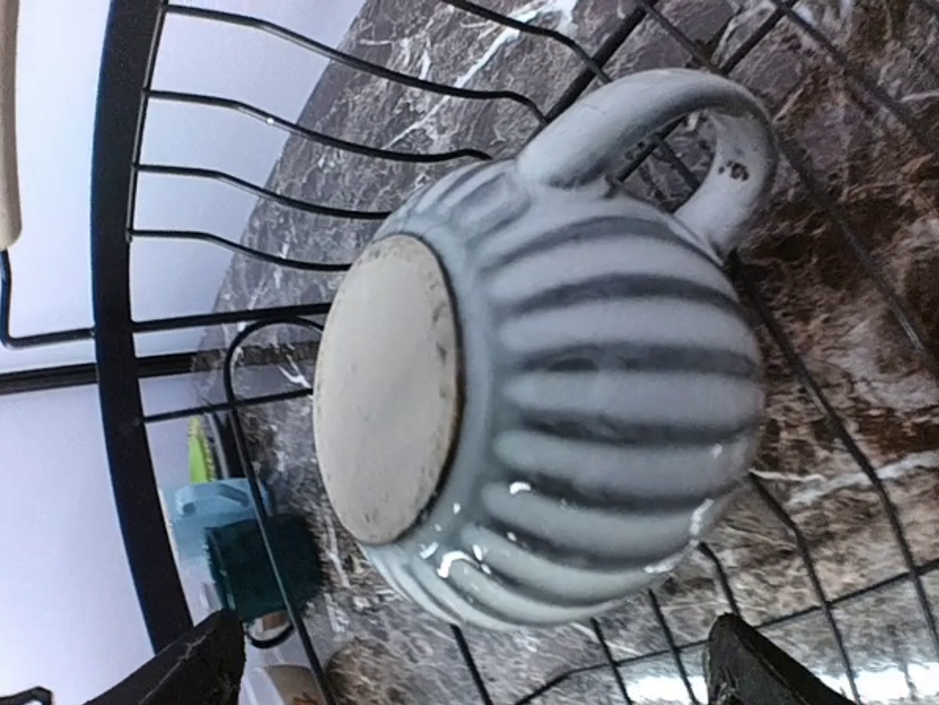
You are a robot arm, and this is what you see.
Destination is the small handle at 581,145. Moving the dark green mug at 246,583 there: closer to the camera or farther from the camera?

closer

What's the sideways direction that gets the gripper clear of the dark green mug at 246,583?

right

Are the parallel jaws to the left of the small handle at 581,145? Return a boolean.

True

